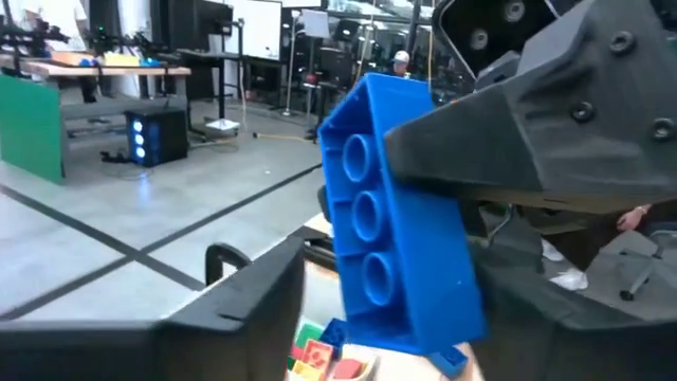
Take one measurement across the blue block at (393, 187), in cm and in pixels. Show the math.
Physical span ~ 6.9 cm
Endpoints: (376, 74), (419, 353)
Span in pixels = sqrt((419 - 376)**2 + (353 - 74)**2) = 282 px
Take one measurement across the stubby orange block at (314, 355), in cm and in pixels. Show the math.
Physical span ~ 3.5 cm
Endpoints: (303, 352), (330, 360)
Span in pixels = sqrt((330 - 303)**2 + (360 - 352)**2) = 28 px
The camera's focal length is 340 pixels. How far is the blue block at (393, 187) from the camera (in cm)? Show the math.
Depth = focal length * physical span / span in pixels = 340 * 6.9 / 282 = 8.3 cm
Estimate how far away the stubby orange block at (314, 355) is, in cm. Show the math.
Depth = focal length * physical span / span in pixels = 340 * 3.5 / 28 = 42.5 cm
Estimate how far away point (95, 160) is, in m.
3.261
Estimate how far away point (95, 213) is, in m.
2.383
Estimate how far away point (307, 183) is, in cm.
324.9
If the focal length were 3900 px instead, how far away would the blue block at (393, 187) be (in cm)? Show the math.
Depth = focal length * physical span / span in pixels = 3900 * 6.9 / 282 = 95.4 cm
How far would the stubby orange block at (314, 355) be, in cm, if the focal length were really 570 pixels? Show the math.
Depth = focal length * physical span / span in pixels = 570 * 3.5 / 28 = 71.2 cm
